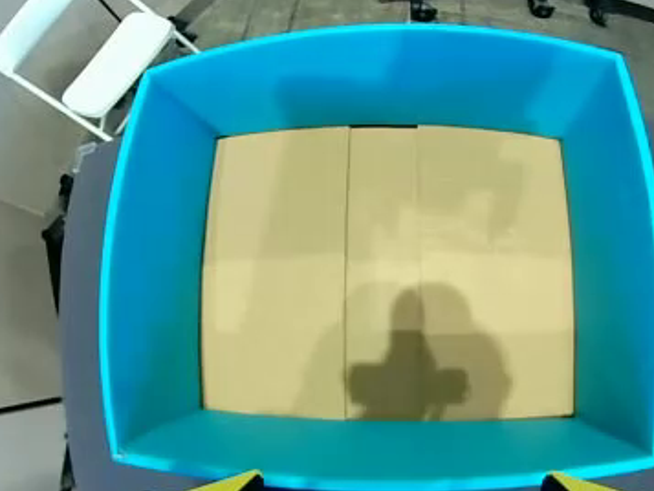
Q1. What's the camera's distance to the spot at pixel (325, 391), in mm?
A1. 326

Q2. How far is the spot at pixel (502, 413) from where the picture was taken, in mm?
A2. 290

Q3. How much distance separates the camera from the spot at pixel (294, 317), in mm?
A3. 346

